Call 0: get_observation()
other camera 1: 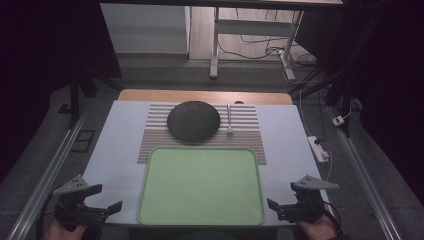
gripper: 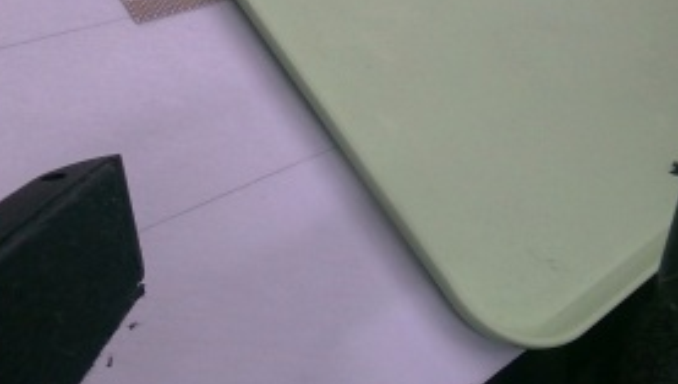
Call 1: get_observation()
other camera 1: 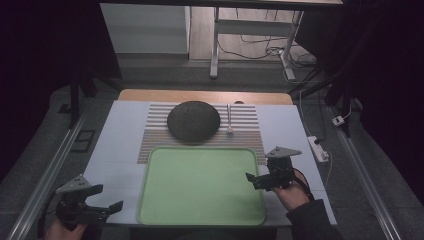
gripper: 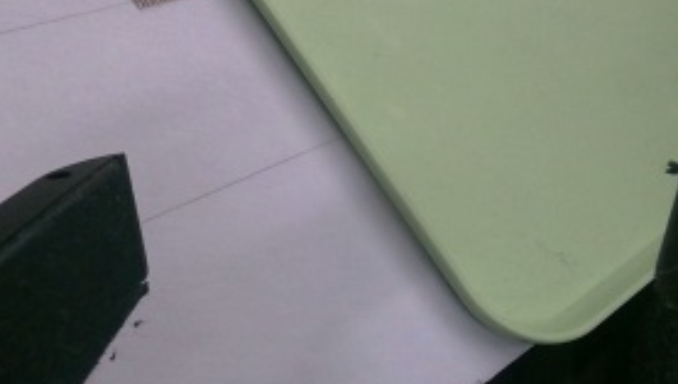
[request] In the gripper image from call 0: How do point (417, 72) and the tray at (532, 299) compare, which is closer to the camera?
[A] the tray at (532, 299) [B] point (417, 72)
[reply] [A]
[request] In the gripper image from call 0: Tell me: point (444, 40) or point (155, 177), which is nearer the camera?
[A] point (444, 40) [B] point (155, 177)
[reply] [B]
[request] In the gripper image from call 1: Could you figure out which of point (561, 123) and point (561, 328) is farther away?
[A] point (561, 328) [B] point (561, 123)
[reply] [B]
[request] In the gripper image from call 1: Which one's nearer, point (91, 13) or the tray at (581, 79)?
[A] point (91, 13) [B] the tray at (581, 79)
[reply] [A]
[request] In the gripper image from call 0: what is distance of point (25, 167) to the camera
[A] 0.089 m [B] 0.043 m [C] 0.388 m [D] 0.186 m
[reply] [D]
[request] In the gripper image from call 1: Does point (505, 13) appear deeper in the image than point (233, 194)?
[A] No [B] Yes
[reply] [B]
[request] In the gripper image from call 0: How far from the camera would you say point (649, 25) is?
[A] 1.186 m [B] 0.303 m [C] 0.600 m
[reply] [B]
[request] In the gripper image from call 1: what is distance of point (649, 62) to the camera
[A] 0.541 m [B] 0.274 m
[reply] [B]
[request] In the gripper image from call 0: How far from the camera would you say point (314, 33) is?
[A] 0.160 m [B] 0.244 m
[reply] [B]
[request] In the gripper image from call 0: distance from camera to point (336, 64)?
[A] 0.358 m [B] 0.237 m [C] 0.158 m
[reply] [B]
